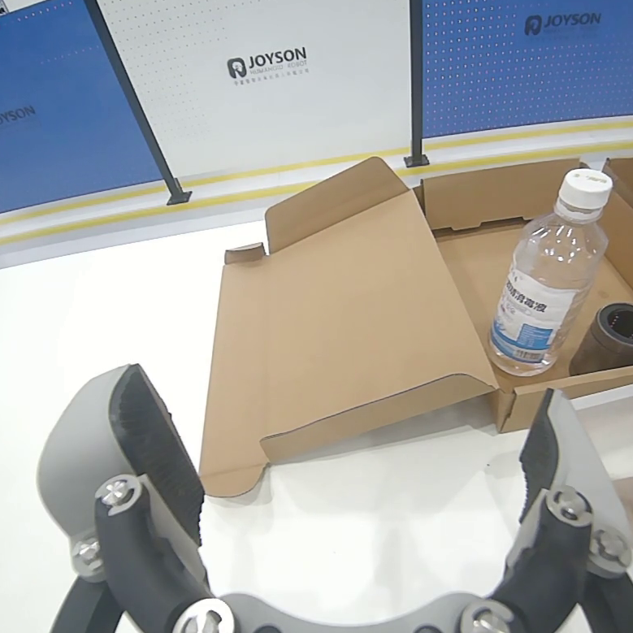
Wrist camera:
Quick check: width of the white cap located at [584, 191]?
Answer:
About 3.0 cm.
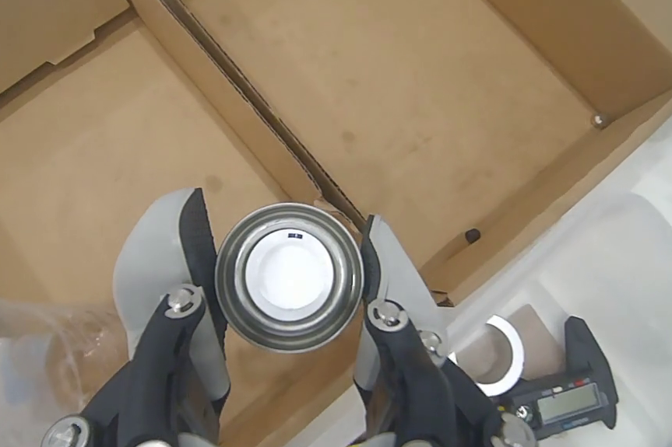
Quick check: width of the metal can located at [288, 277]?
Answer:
About 4.4 cm.
